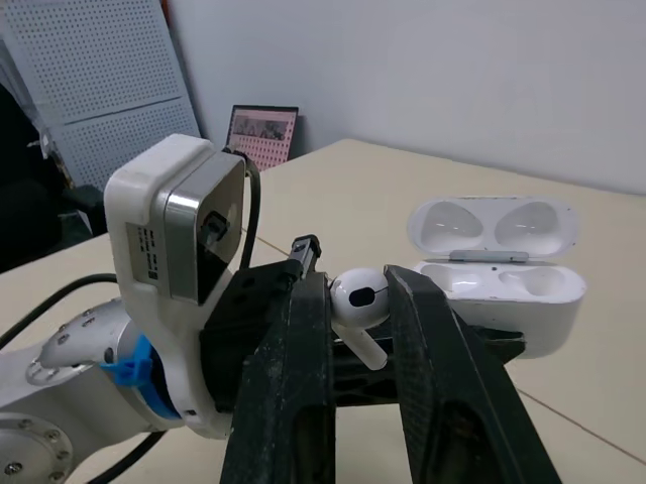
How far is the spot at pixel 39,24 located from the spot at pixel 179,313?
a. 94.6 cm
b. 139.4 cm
b

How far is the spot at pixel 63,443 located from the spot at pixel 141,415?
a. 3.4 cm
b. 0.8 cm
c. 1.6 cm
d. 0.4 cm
a

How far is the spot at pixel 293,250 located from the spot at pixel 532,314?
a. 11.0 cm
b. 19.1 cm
a

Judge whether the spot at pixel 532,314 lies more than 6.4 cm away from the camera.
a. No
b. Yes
b

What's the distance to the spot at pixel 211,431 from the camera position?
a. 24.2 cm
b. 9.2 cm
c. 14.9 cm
c

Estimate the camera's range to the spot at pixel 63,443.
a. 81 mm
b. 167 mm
b

